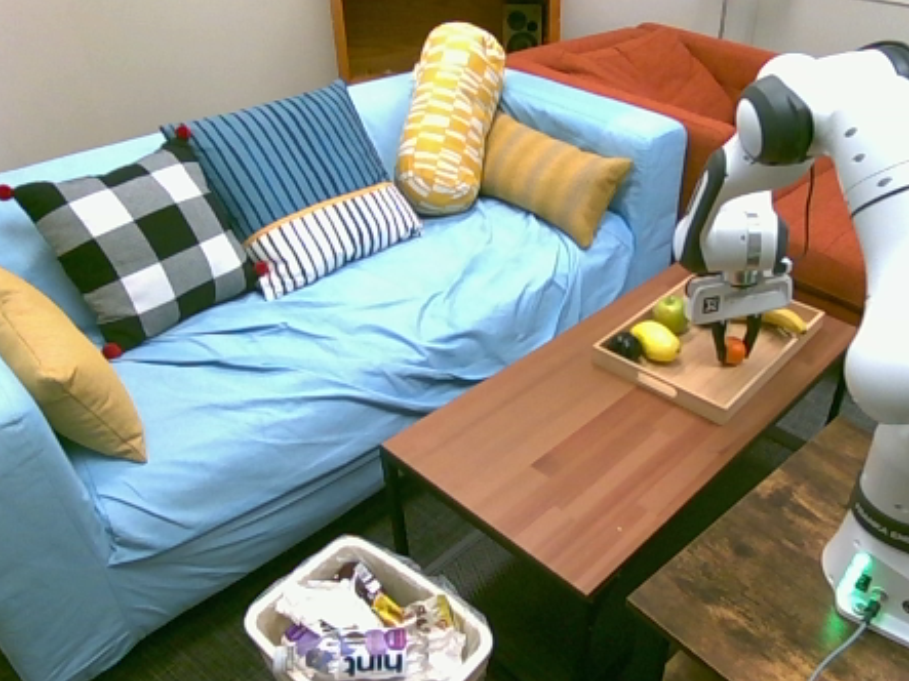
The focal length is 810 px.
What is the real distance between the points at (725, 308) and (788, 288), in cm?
12.3
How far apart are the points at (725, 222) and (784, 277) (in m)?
0.22
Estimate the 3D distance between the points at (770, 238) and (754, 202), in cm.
7.6
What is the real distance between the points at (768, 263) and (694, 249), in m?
0.13
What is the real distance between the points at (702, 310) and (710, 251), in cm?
18.8
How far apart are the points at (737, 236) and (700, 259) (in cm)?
6.7
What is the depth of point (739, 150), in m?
1.13
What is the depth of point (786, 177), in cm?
111.2
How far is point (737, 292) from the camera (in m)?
1.45
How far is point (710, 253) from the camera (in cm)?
127.8
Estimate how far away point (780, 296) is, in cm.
146.9
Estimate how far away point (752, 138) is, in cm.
109.8
